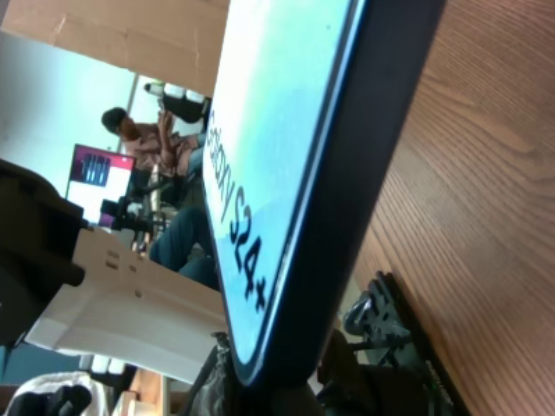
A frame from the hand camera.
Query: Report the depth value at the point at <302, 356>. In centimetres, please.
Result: Around 7.4 cm.
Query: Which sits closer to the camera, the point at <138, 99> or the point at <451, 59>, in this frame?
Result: The point at <451, 59>.
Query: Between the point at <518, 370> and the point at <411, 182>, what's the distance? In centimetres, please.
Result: Around 24.0 cm.
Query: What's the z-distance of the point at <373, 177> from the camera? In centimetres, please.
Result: Around 6.4 cm.
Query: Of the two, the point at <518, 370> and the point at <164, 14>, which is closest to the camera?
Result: The point at <518, 370>.
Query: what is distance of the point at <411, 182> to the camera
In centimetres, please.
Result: Around 54.1 cm.
